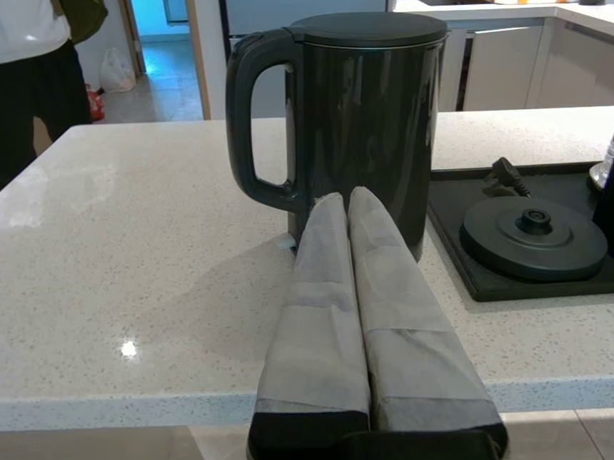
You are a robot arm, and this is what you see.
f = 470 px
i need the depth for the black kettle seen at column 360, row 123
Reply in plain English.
14.6 inches from the camera.

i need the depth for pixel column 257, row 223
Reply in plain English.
22.1 inches from the camera.

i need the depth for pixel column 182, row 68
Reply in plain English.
198.5 inches from the camera.

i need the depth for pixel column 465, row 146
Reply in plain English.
29.1 inches from the camera.

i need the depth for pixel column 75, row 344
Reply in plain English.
16.1 inches from the camera.

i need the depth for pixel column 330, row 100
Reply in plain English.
14.5 inches from the camera.

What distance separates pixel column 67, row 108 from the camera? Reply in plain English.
Maybe 64.0 inches.

